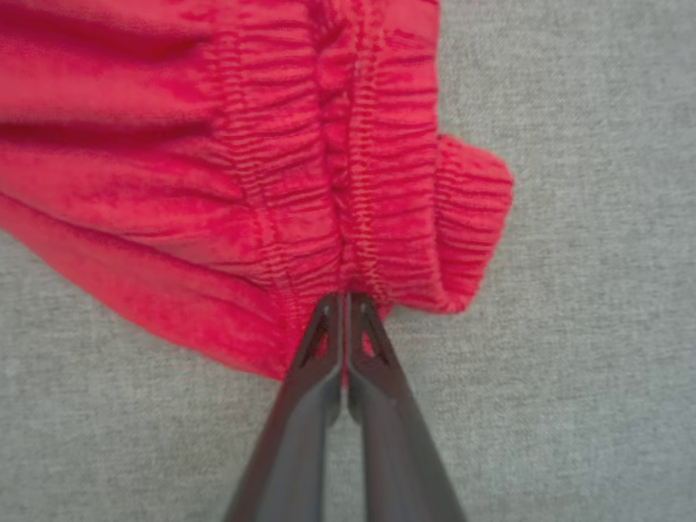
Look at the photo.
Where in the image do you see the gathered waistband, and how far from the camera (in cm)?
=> (370, 184), 9 cm
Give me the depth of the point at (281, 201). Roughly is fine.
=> Looks like 9 cm.
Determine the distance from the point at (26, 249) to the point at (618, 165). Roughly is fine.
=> About 16 cm, straight-line.
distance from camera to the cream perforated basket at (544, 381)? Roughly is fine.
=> I can't find the cream perforated basket in this picture.
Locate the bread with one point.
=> No bread in view, so I can't say.
